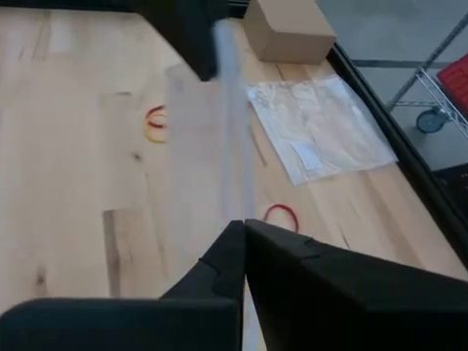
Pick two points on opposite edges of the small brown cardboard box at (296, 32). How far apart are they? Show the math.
True size ≈ 13.0 cm
Endpoints: (245, 32), (332, 32)
Size in the image = 332 - 245 = 87 px
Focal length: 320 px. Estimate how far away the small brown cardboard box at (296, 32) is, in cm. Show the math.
Depth = focal length · true size / size in the image = 320 · 13.0 / 87 = 47.8 cm
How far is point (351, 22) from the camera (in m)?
2.269
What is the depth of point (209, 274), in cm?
6.8
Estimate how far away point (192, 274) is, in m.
0.069
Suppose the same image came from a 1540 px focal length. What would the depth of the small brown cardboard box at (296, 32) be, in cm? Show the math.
Depth = focal length · true size / size in the image = 1540 · 13.0 / 87 = 230.1 cm
